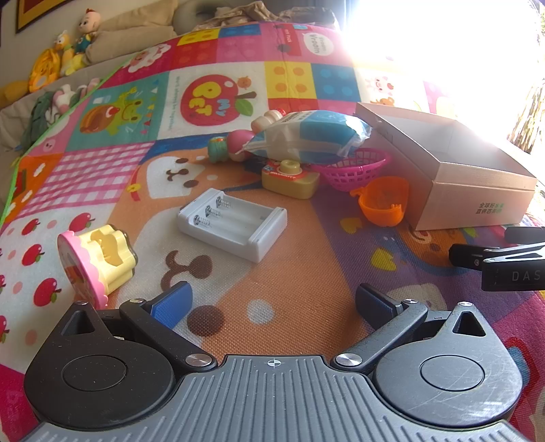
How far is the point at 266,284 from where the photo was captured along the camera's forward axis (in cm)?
16.5

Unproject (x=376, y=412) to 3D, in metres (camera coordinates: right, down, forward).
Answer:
(0.020, 0.038, 0.038)

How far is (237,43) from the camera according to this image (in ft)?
1.51

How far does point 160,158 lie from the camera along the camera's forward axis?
1.037 ft

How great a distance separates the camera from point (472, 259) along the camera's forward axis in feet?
0.49

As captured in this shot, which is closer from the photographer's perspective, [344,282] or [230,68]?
[344,282]

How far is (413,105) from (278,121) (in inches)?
17.68

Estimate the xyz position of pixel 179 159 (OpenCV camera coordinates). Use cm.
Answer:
(-12.7, -8.6, 31.2)

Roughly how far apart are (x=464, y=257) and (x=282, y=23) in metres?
0.66

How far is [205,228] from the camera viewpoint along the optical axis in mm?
193

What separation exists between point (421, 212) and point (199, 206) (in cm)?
18.8

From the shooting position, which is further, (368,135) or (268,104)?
(268,104)

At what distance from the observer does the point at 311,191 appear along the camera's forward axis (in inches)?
9.47

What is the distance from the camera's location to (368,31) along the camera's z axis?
745mm

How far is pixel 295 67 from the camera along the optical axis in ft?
1.52

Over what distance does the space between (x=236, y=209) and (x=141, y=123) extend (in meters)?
0.34

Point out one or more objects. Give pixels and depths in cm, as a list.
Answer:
- blue-white tissue pack (306, 135): 22.9 cm
- toy bottle (231, 145): 28.3 cm
- pink basket (354, 167): 22.1 cm
- orange toy cup (383, 201): 21.6 cm
- white battery holder (233, 223): 20.1 cm

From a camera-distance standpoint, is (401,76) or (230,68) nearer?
(230,68)
